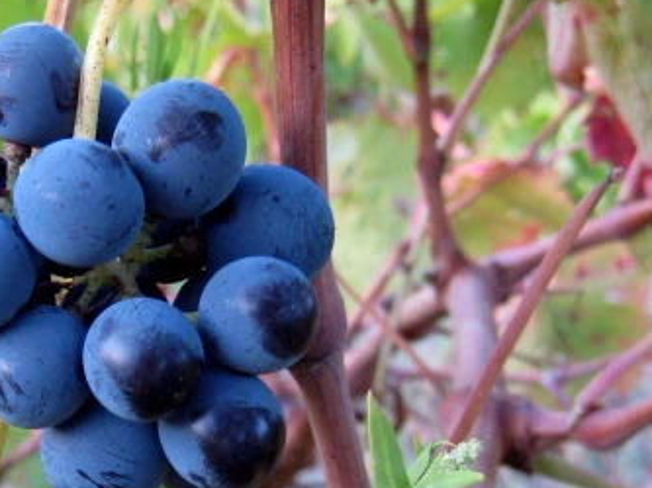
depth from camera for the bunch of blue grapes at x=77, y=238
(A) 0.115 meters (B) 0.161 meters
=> (B)
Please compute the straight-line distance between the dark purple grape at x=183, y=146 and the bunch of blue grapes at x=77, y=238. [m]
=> 0.016 meters.
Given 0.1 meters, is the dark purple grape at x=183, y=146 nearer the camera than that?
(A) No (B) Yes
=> (A)
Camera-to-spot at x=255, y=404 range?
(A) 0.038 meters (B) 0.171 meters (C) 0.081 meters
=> (B)
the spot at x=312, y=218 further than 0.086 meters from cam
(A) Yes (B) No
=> (A)
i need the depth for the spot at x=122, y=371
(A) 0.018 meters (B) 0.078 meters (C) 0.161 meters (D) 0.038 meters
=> (C)
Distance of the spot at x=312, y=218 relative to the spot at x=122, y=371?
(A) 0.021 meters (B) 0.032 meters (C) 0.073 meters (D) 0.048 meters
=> (B)
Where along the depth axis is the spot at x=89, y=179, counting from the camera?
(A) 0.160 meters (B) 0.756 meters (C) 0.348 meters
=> (A)
